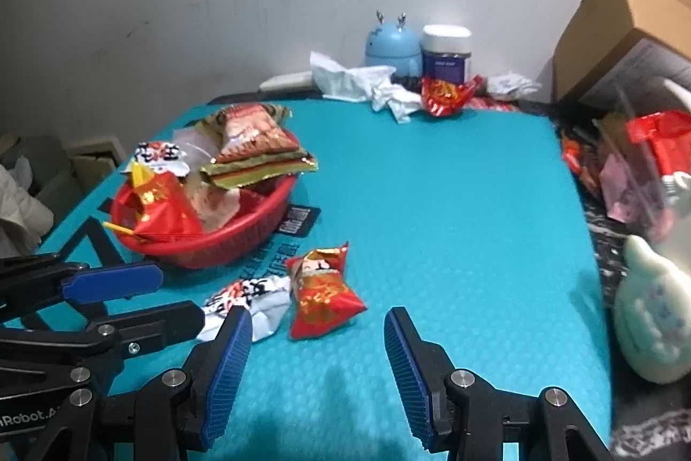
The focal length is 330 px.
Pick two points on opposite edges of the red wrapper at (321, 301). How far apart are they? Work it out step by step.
Actual size ≈ 5.3 cm
Endpoints: (308, 252), (330, 331)
Size in the image = √((330 - 308)² + (331 - 252)²) = 82 px
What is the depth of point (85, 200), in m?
0.385
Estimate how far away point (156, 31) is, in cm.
54.0
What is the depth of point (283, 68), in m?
0.536
